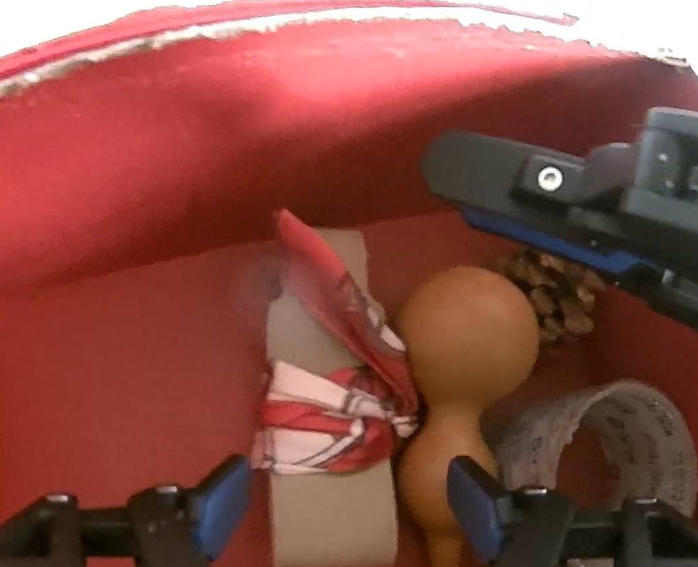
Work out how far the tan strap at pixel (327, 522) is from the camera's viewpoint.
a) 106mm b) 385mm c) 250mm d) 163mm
d
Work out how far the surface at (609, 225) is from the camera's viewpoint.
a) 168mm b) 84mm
b
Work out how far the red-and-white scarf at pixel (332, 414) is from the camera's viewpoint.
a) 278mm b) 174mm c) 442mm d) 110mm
b
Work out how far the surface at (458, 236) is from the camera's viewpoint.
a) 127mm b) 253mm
b
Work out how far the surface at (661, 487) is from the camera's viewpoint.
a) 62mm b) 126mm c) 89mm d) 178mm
d
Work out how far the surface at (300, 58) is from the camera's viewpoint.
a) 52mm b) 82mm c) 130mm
c
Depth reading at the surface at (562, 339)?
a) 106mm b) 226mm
b
